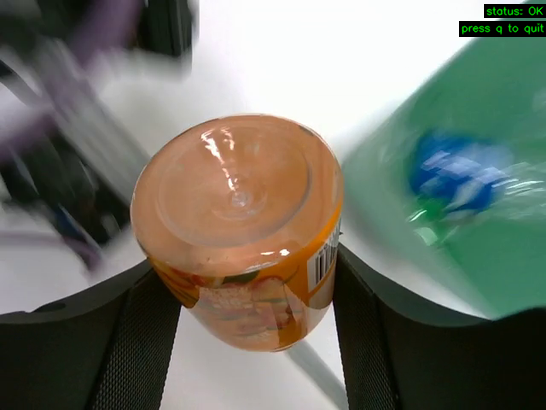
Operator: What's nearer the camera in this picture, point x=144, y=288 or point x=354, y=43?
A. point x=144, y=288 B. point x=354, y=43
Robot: A
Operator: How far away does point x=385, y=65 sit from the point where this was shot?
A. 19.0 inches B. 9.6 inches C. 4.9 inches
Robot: A
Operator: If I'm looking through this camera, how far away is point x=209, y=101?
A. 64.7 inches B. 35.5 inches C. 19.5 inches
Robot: C
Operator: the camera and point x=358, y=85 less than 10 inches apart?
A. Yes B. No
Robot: B
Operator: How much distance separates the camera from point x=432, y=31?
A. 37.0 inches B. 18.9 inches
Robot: B
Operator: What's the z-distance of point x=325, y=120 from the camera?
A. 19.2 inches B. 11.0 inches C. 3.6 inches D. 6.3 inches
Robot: A
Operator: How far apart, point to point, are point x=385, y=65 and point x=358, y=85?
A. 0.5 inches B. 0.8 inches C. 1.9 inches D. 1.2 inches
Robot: C
